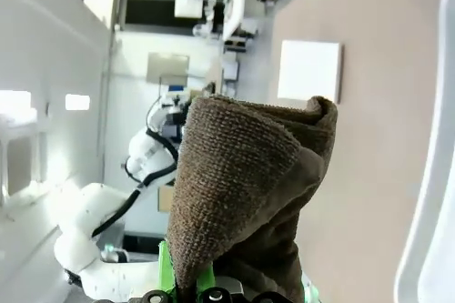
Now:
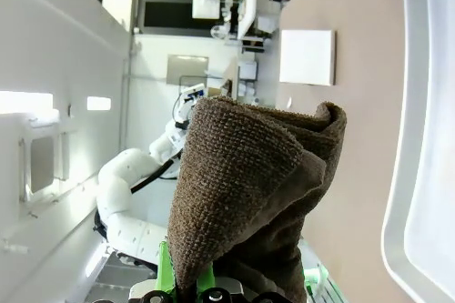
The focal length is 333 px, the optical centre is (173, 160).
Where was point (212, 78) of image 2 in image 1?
[193, 78]
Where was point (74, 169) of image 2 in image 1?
[51, 170]
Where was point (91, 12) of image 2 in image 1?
[72, 9]
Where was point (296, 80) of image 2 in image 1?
[297, 96]
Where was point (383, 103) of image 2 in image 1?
[402, 134]
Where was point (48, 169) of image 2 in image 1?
[25, 171]
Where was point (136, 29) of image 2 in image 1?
[116, 26]
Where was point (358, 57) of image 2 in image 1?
[371, 77]
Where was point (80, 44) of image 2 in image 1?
[60, 41]
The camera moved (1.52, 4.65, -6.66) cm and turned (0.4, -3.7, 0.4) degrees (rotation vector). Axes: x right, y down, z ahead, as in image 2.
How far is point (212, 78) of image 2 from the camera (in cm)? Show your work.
Match in image 1: (193, 78)
Lens distortion: small
Corrected for the turn = (193, 78) rotated by (-0.4, 3.7, -0.4) degrees = (214, 80)
Disparity in x = 214 - 212 = 2 px, too small to triangulate
Depth: about 602.8 cm
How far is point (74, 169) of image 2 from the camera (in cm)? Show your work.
Match in image 1: (51, 170)
Lens distortion: too large to triangulate
Depth: about 408.5 cm
